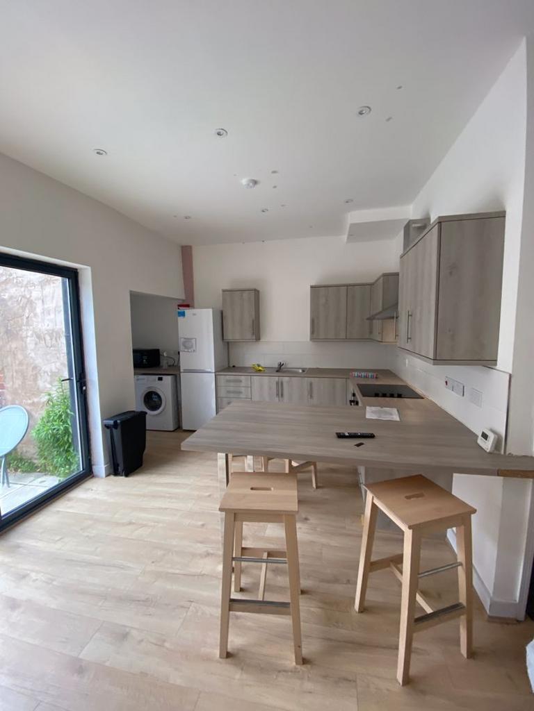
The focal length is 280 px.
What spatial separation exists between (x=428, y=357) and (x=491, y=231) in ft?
2.37

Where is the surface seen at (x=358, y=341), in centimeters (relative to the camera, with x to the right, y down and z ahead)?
(140, -22, 427)

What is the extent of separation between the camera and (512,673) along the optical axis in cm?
126

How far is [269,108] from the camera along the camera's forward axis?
1676 mm

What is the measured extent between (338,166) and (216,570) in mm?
3142

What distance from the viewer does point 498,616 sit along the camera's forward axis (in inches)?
59.0

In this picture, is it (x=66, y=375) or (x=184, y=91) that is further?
(x=66, y=375)

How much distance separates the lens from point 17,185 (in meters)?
2.12

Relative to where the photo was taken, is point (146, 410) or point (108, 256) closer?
point (108, 256)

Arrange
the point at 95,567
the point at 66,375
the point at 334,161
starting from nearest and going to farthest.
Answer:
the point at 95,567 → the point at 334,161 → the point at 66,375

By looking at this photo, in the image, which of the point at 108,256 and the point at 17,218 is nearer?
the point at 17,218

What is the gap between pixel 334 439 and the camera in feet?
5.33

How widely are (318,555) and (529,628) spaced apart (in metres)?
1.12

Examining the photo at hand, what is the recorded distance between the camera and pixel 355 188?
2.69 metres

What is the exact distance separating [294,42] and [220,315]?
3.37 metres

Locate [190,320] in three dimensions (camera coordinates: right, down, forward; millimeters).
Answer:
(-1141, -521, 4137)

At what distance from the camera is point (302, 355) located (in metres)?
4.49

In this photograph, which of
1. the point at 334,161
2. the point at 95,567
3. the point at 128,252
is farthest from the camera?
the point at 128,252

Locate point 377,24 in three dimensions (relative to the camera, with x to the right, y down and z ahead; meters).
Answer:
(0.48, -1.42, 1.20)

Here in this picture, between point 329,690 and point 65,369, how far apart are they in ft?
10.3

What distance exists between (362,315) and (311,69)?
2.87 meters

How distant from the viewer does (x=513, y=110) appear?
1.37 m

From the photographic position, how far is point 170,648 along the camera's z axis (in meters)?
1.39
